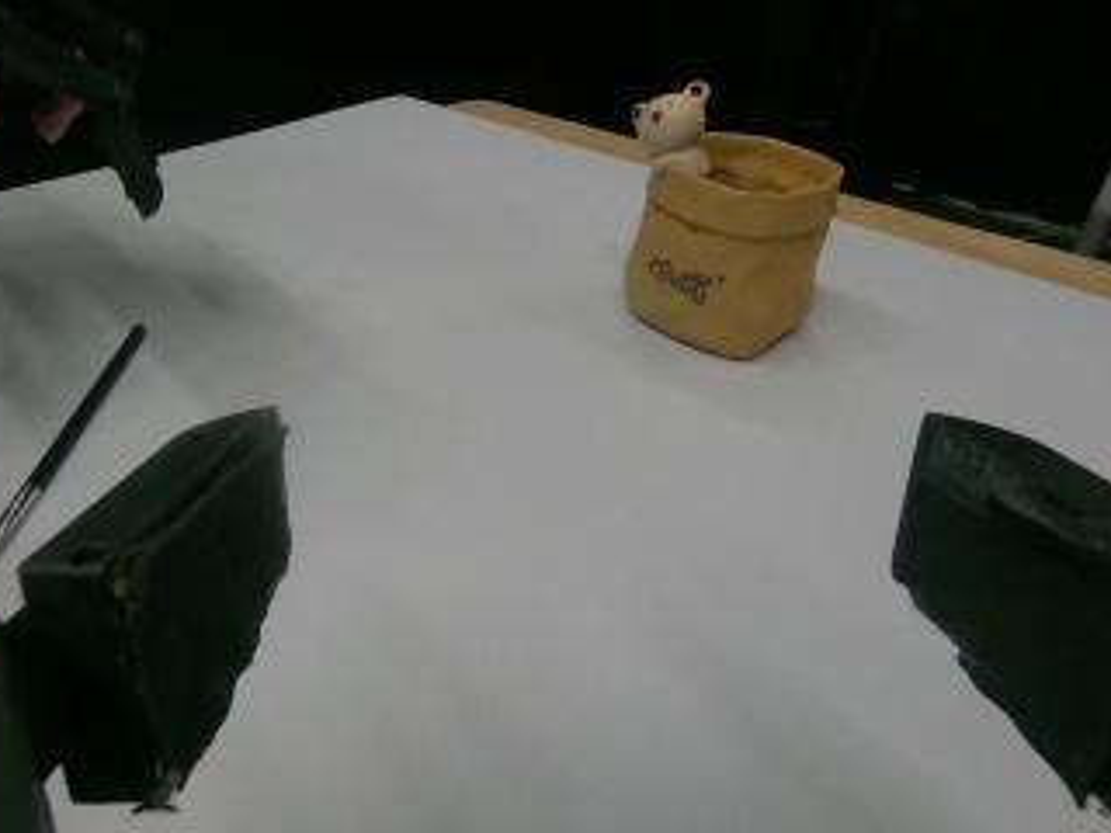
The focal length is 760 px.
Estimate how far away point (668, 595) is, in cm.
23.1
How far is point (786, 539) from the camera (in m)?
0.25
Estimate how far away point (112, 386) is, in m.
0.32
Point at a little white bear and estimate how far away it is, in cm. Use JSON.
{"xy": [668, 119], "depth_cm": 30.1}
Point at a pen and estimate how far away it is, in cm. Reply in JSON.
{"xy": [50, 463], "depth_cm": 27.9}
